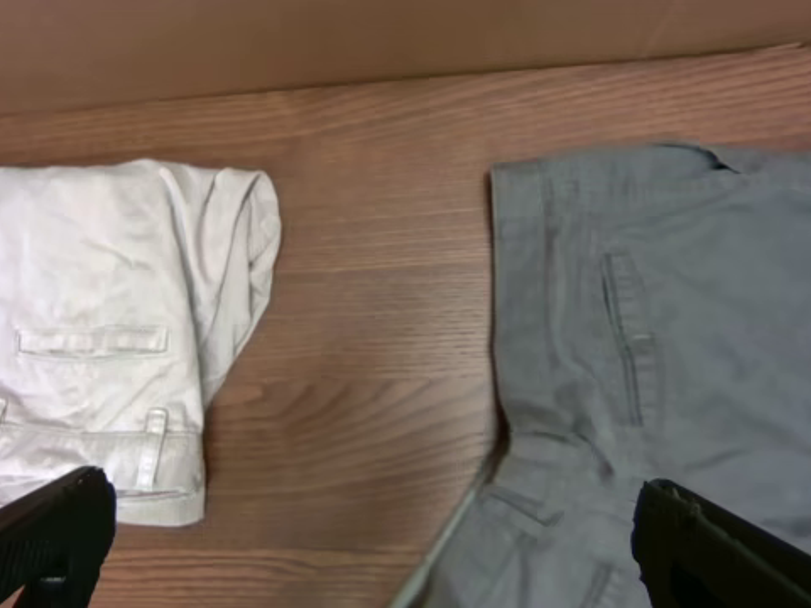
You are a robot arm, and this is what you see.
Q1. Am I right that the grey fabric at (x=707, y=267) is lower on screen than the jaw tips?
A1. no

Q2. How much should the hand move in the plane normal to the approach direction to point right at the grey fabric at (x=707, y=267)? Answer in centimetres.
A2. 25.4cm to the right, 8.6cm down

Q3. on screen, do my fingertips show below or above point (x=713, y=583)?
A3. above

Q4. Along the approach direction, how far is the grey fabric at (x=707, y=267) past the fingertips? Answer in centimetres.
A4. 32.0cm

